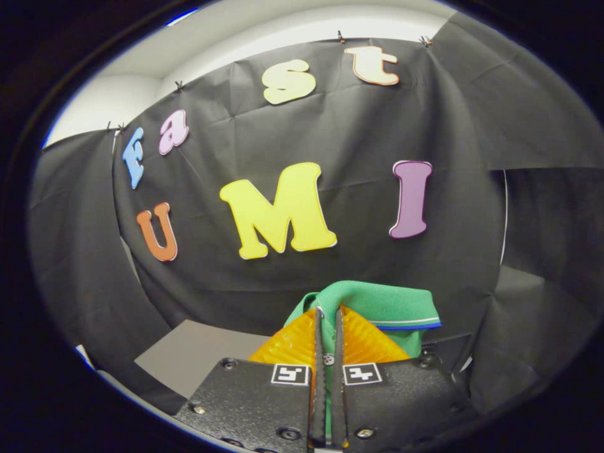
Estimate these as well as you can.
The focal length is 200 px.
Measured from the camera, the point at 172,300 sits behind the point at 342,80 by 37.2 cm.
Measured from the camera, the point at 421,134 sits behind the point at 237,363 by 43.6 cm.
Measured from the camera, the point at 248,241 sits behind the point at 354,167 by 11.5 cm.
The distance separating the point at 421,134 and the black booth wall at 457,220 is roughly 35.0 cm.
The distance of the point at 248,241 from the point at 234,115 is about 52.9 cm.
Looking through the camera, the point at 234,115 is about 60.0 cm away.
